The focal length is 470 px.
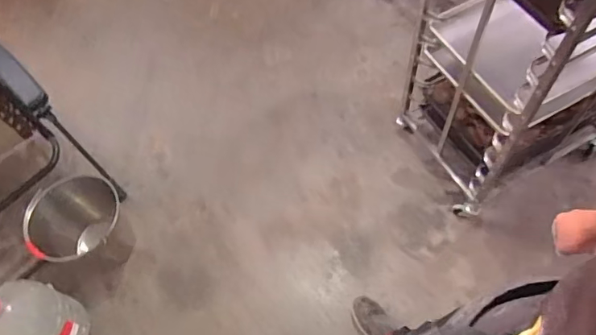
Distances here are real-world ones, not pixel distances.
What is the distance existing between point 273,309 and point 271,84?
0.979m

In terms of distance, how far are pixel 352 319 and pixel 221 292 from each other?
46.0 cm

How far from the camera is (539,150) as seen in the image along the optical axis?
165.0cm

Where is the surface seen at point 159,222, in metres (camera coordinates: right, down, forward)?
(-0.553, 0.220, 1.856)

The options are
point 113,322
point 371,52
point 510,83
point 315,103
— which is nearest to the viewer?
point 510,83

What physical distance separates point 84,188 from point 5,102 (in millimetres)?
388

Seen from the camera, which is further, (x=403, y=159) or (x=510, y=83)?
(x=403, y=159)

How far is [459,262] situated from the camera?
1634mm

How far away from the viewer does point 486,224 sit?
66.94 inches

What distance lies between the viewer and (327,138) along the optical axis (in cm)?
182.2

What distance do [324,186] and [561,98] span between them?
2.751 feet

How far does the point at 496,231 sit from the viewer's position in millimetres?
1711

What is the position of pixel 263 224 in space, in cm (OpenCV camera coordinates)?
(-13.0, 21.6, 177.0)

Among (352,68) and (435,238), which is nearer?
(435,238)

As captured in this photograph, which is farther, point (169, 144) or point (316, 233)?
point (169, 144)

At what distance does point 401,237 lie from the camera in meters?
1.719

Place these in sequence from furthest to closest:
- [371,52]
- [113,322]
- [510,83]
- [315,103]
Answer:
[371,52] > [315,103] > [113,322] > [510,83]

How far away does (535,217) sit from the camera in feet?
5.786

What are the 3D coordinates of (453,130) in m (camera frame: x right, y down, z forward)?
(0.507, -0.123, 1.524)

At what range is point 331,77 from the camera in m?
2.064

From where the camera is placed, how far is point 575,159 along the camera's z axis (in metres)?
1.783

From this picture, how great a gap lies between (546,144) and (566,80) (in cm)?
31.1

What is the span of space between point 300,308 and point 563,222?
3.322 feet
